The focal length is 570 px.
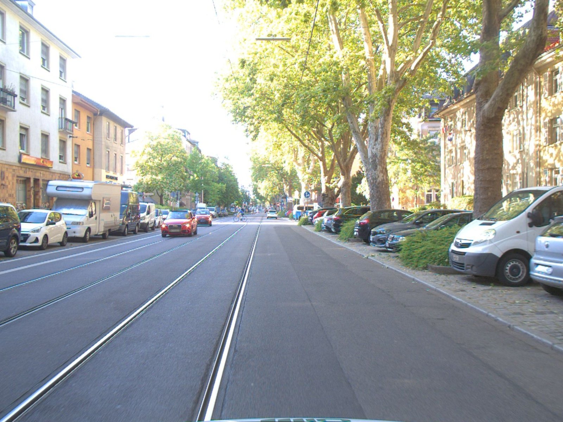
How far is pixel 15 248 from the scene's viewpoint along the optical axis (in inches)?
754

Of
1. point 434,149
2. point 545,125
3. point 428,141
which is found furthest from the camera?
point 428,141

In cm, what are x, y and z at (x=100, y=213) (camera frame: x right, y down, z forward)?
(-922, 12, 2887)

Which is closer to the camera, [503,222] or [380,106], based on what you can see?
[503,222]

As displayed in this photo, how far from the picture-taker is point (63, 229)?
24.3m

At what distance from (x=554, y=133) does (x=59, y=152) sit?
3494 cm

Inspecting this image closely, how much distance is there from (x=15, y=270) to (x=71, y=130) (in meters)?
34.2

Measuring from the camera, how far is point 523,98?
38412 millimetres

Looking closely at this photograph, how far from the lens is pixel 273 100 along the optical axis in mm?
44034

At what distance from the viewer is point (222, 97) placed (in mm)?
45086

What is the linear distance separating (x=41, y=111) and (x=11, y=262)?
2556 cm

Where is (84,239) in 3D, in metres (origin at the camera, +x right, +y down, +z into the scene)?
(-9.51, 1.32, 27.36)

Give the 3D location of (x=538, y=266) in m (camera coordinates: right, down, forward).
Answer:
(4.45, 0.91, 9.87)

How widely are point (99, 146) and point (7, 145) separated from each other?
57.7 feet

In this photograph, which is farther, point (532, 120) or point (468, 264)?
point (532, 120)

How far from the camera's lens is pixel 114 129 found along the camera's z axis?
5666 centimetres

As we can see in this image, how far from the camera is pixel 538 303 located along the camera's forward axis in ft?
30.5

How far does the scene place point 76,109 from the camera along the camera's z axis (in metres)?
47.2

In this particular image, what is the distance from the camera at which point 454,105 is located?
1989 inches

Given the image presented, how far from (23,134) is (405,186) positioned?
1859 inches

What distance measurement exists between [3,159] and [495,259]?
3119 cm

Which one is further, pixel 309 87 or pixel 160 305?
pixel 309 87

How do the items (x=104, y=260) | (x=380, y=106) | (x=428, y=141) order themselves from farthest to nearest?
(x=428, y=141) > (x=380, y=106) > (x=104, y=260)
